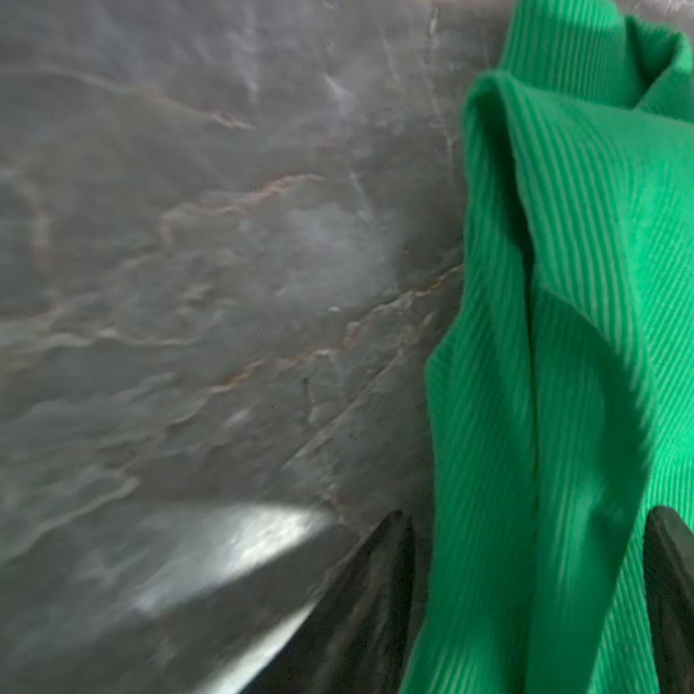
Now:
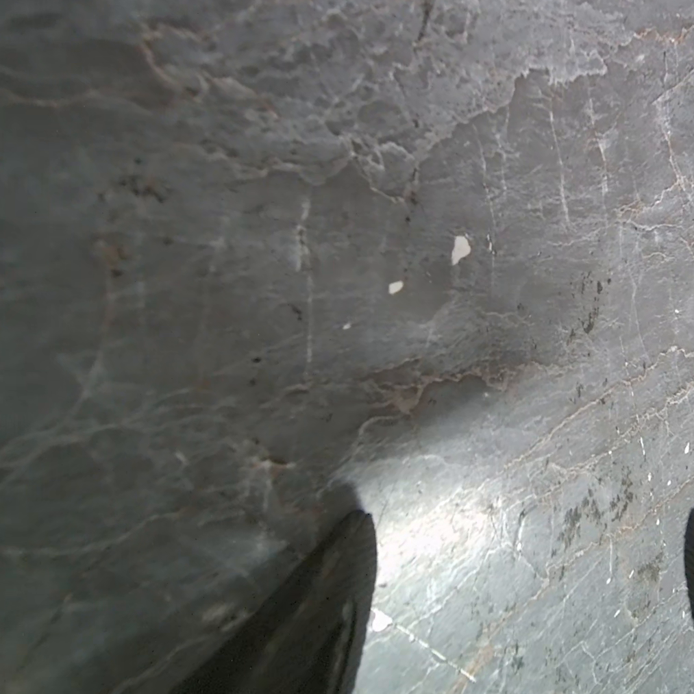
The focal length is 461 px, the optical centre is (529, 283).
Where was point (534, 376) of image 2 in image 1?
out of view
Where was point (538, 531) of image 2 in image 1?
out of view
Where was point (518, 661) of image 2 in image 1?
out of view
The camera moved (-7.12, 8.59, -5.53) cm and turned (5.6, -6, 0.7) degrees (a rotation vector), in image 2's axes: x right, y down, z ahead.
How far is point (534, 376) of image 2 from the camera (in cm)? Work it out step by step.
In image 1: out of view, so can't triangulate
Depth by eye ≈ 11.8 cm
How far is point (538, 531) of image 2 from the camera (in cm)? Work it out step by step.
In image 1: out of view, so can't triangulate
Depth by eye ≈ 12.3 cm
